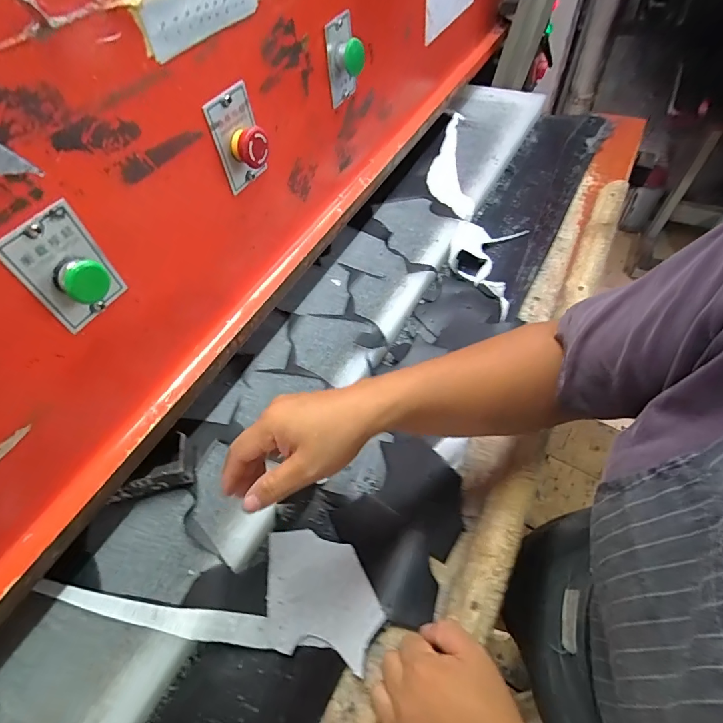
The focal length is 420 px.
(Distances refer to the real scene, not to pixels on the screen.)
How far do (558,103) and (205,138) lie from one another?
6.654 ft

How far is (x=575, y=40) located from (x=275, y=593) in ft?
7.277

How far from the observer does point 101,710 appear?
0.352 m

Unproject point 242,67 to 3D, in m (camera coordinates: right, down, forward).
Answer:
(-0.115, -0.283, 0.403)

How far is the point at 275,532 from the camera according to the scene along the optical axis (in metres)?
0.446

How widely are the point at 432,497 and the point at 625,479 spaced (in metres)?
0.233

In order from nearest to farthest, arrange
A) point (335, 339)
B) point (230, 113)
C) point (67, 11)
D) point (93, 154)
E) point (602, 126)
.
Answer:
point (67, 11)
point (93, 154)
point (230, 113)
point (335, 339)
point (602, 126)

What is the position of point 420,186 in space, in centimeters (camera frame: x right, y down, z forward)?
(10.9, -32.2, 77.3)

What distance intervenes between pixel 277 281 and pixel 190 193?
6.52 inches

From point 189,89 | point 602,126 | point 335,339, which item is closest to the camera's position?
point 189,89

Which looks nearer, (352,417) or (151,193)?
(352,417)

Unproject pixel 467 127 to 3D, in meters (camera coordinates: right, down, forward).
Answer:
(0.220, -0.488, 0.875)

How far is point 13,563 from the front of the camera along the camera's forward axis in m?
0.363

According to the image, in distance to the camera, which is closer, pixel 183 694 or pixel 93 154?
pixel 93 154

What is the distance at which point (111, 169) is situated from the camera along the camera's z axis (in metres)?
0.327

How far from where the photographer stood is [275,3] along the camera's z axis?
1.340 feet

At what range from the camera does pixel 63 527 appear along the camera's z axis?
0.383 m

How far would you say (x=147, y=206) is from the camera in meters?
0.378

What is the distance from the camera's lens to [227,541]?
0.430 metres

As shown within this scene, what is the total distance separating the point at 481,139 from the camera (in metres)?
0.861

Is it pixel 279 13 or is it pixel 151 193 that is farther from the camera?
pixel 279 13

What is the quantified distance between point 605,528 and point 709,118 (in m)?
1.688

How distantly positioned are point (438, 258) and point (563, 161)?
14.61 inches
